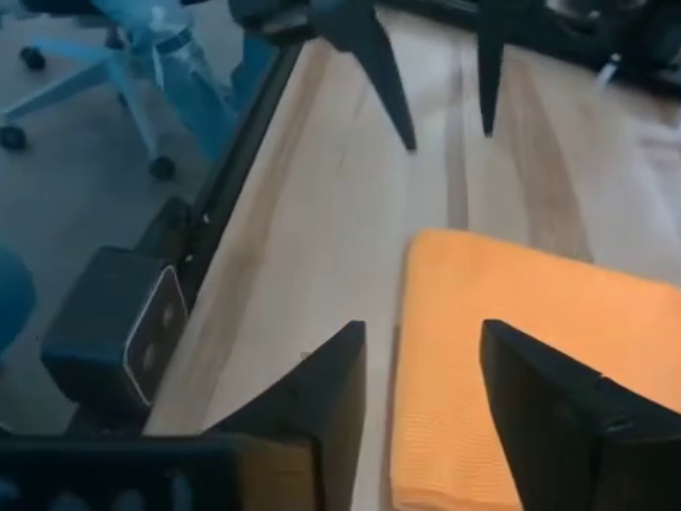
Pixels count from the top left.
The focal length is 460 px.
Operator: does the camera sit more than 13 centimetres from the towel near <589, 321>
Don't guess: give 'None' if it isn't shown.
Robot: yes
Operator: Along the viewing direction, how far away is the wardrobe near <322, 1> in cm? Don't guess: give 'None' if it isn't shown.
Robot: None
